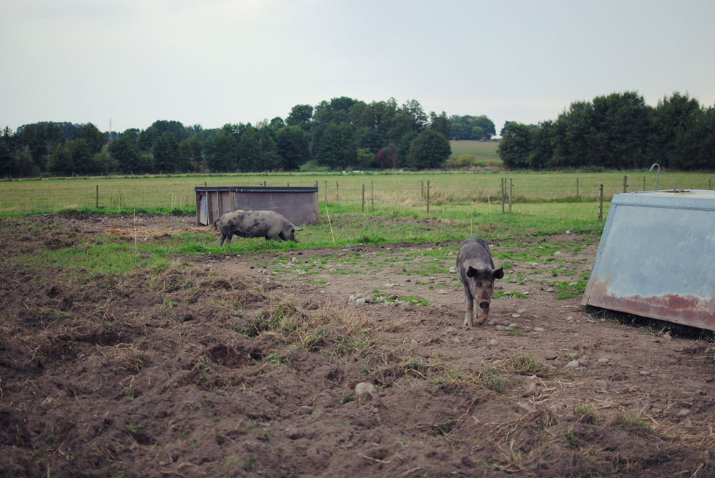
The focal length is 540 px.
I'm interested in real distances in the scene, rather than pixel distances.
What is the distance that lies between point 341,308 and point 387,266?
4139 mm

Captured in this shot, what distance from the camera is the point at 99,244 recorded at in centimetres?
1544

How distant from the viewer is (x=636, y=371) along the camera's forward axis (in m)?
5.73

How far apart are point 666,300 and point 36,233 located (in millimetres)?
17268

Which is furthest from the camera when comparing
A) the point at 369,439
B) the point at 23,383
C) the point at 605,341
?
the point at 605,341

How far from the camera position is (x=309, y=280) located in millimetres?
10672

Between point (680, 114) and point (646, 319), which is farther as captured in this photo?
point (680, 114)

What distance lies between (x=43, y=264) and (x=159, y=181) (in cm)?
5104

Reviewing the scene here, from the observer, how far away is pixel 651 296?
7.36 metres

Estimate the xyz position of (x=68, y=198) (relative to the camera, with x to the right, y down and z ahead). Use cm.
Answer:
(-1802, -249, 3338)

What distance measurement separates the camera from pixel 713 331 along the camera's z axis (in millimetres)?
6781

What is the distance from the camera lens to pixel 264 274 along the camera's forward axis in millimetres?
11391

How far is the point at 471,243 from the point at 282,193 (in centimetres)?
1299

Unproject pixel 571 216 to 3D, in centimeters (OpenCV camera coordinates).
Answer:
(917, -98, 2295)

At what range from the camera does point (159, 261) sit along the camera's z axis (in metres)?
11.3

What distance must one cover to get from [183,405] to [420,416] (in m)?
2.03

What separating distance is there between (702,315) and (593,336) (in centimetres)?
133

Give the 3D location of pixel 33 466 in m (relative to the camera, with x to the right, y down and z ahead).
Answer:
(-2.19, 1.54, 3.62)

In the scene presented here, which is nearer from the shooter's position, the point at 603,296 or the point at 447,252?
the point at 603,296

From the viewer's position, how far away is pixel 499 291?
955 centimetres

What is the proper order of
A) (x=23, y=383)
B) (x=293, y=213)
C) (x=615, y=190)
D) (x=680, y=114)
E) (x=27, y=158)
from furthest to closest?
1. (x=680, y=114)
2. (x=27, y=158)
3. (x=615, y=190)
4. (x=293, y=213)
5. (x=23, y=383)

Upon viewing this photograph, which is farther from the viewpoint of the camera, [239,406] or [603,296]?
[603,296]

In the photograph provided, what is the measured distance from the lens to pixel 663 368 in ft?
19.2
